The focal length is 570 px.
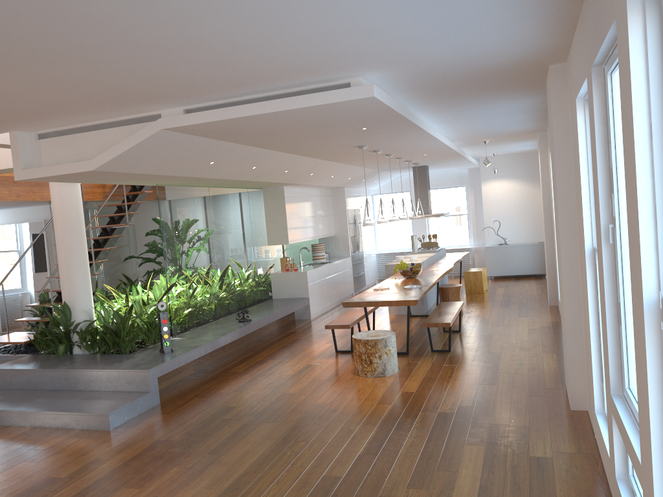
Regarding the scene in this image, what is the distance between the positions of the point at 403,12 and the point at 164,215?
4.87 metres

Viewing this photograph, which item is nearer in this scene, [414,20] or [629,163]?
[629,163]

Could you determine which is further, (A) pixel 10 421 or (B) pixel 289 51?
(A) pixel 10 421

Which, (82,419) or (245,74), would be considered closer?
(245,74)

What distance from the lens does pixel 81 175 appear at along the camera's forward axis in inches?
206

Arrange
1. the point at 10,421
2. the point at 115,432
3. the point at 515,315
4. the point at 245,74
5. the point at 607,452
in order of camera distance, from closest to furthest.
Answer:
the point at 607,452
the point at 245,74
the point at 115,432
the point at 10,421
the point at 515,315

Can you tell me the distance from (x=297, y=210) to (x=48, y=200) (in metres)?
3.93

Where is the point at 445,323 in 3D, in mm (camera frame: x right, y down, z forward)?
(1285, 853, 6495)

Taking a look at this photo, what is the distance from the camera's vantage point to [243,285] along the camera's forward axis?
890 cm

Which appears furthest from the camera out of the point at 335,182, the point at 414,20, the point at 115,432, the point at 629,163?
the point at 335,182

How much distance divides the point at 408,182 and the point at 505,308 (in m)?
5.63

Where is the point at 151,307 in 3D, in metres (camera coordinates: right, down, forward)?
(-2.27, 0.75, 7.26)

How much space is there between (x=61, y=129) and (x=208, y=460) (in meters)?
3.20

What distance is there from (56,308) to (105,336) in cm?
64

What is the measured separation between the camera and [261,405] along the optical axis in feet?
17.5

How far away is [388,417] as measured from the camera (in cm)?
476

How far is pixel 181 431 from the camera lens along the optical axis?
15.8ft

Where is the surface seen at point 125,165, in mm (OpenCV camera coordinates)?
(-1862, -745, 5185)

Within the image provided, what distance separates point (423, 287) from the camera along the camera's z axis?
7.27m

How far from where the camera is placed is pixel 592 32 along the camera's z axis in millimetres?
2748

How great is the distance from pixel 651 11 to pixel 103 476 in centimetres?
419

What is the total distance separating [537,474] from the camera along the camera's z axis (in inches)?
140

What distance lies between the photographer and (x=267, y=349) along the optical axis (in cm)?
764
